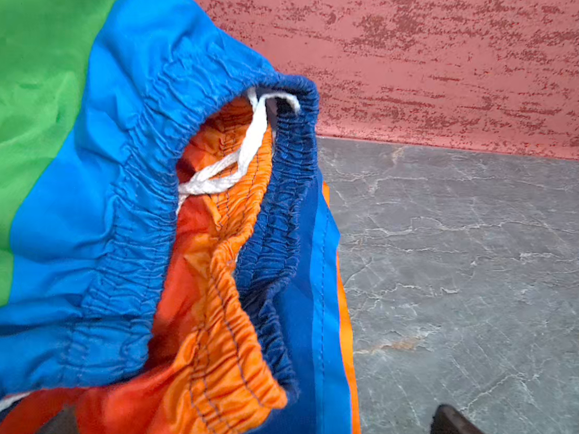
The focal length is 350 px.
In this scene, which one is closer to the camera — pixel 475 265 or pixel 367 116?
pixel 475 265

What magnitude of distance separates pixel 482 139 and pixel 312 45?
0.255 m

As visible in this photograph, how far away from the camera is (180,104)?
0.412 ft

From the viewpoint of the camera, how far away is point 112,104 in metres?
0.118

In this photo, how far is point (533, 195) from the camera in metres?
0.404

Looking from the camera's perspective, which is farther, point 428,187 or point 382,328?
point 428,187

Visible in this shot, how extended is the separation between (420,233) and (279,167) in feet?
0.666

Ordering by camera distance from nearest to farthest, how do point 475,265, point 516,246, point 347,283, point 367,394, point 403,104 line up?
point 367,394 < point 347,283 < point 475,265 < point 516,246 < point 403,104

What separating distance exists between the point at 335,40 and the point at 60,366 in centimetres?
38.6

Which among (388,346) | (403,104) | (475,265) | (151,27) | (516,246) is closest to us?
(151,27)

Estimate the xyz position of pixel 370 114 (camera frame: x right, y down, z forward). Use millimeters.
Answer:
(98, -118, 455)

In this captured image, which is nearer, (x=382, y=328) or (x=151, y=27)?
(x=151, y=27)

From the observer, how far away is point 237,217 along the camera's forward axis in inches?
5.71

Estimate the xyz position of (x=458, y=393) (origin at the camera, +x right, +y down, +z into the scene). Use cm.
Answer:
(10.1, 10.0, 22.4)

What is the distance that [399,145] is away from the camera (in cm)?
44.0

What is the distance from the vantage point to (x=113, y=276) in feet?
0.364

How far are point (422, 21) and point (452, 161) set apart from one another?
0.146 metres

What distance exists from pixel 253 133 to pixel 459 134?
413 millimetres

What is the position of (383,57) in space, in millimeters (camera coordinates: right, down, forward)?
(102, -166, 412)

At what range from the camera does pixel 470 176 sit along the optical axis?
41.3 cm

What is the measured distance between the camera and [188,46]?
13.2cm

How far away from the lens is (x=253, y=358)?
10.0cm

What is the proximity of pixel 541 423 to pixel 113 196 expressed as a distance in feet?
0.856
